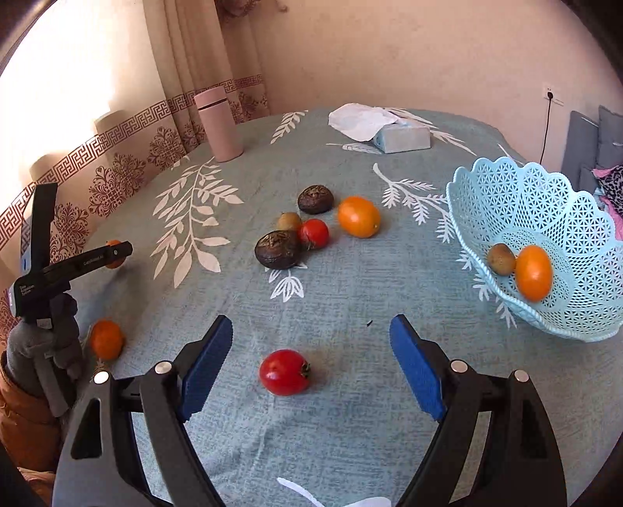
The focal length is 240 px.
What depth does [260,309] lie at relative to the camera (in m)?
0.182

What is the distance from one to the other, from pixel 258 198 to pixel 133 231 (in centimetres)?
22.1

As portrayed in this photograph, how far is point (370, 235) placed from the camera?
0.712 ft

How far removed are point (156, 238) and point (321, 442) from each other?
0.312 meters

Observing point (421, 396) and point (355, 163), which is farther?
point (355, 163)

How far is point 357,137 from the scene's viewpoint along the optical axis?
1.175 ft

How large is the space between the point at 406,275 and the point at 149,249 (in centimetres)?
30.8

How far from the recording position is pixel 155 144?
523 mm

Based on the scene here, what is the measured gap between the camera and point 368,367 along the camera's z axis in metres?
0.136

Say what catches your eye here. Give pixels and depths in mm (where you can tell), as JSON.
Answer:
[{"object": "kiwi", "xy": [289, 221], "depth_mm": 231}, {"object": "small tomato", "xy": [314, 233], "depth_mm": 213}, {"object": "red tomato", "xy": [284, 373], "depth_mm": 121}, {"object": "light-blue lattice basket", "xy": [545, 187]}, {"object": "orange fruit", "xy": [534, 273]}, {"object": "tissue box", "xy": [401, 137], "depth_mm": 331}]

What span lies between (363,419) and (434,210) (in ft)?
0.711

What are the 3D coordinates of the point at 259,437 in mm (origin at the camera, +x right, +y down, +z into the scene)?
(-29, 107, 109)

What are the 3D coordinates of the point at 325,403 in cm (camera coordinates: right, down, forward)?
(1.0, 8.8, 12.3)

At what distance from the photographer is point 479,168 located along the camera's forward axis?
19.5cm

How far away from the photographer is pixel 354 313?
6.57 inches

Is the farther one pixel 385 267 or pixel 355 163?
pixel 355 163

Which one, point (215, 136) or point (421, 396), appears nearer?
point (421, 396)

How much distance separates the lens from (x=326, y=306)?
0.174 meters
